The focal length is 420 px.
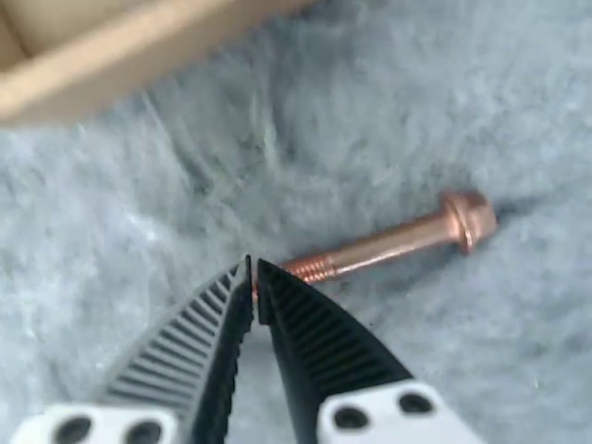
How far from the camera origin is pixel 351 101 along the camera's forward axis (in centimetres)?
13.9

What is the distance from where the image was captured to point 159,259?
5.99 inches

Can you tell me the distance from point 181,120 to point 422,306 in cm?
10.8

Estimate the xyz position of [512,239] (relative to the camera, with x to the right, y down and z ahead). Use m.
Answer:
(0.079, 0.006, 0.147)

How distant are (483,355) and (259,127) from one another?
0.116 m

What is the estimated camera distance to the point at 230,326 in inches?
4.00

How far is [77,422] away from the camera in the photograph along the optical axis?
6.9 centimetres

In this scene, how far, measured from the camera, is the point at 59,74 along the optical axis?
99mm

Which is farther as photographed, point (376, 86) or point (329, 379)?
point (376, 86)

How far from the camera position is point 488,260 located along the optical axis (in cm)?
14.9

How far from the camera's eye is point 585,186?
0.141 metres

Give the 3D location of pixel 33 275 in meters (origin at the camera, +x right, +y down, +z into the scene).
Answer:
(-0.089, 0.019, 0.148)

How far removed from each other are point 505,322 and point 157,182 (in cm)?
13.3

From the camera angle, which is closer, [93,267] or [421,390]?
[421,390]

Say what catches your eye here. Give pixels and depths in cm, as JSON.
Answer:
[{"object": "bolt", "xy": [388, 242], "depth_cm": 14.2}]

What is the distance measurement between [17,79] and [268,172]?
0.249 ft

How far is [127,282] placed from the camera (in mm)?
152
